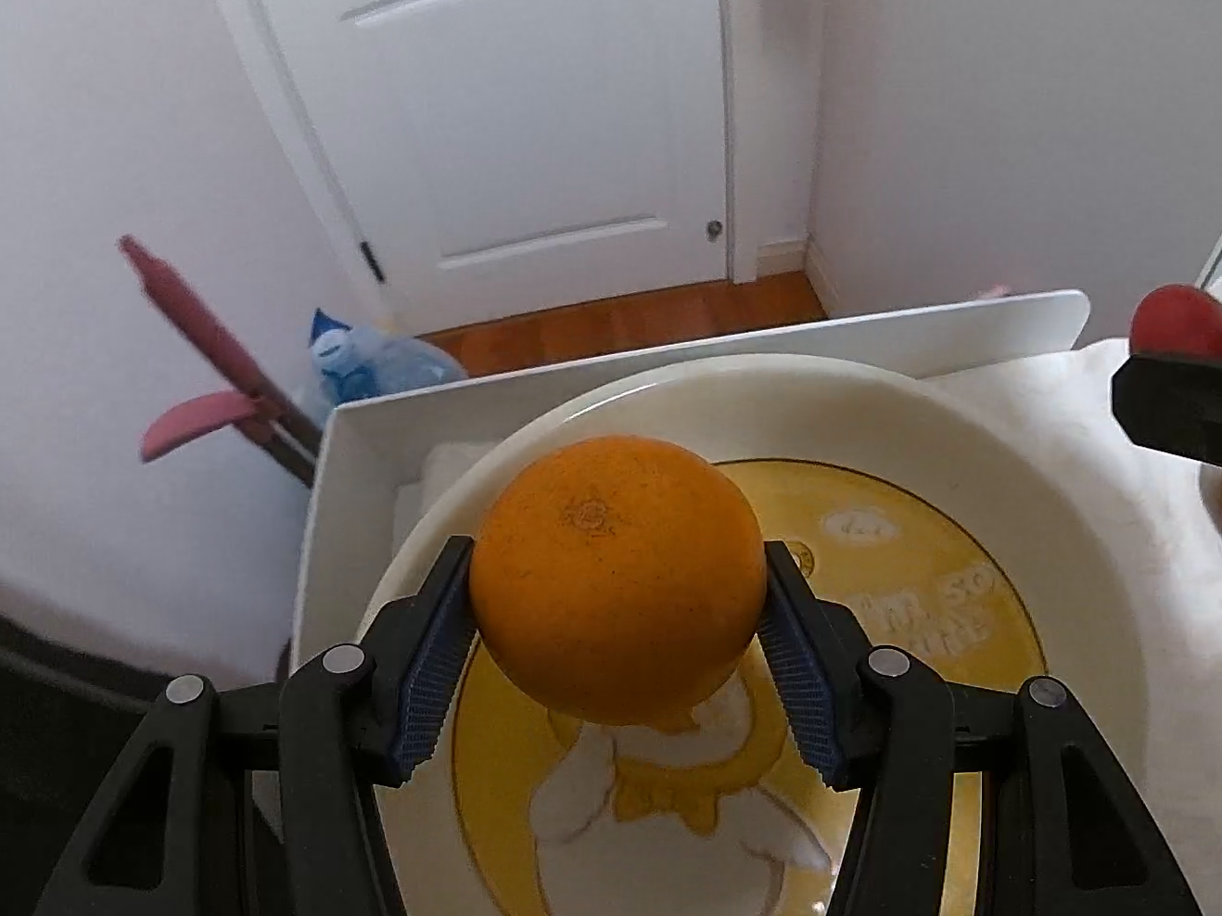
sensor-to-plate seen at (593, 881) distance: 4.0 inches
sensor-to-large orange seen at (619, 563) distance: 3.4 inches
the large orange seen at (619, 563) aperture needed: 2.0 inches
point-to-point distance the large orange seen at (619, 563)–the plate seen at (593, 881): 3.6 inches
